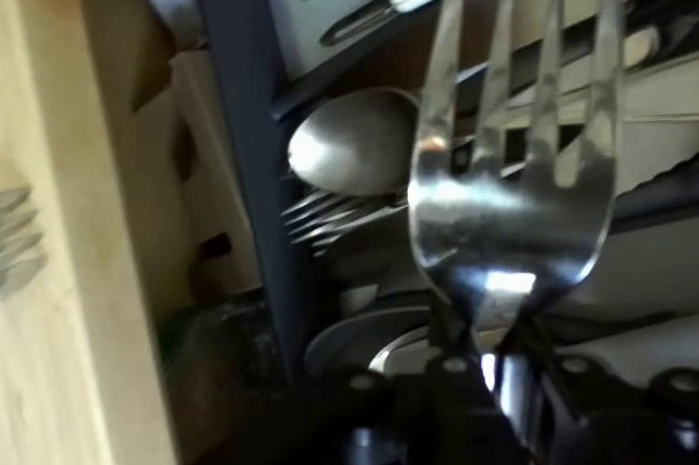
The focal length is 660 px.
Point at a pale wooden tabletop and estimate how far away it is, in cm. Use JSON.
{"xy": [5, 408], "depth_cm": 31.9}
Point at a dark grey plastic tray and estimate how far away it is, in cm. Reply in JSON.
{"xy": [239, 122], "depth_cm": 38.2}
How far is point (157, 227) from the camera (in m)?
0.453
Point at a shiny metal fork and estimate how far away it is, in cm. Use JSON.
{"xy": [513, 222], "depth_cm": 13.8}
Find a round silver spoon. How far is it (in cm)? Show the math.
Position in the image: (352, 141)
Edge pixels: (342, 194), (360, 90)
Apparent size = √((360 − 342)² + (194 − 90)²) = 106 px
True size ≈ 5.2 cm
Depth = focal length × true size ÷ apparent size = 660 × 5.2 ÷ 106 = 32.4 cm
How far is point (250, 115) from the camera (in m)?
0.391
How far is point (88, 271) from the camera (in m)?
0.233
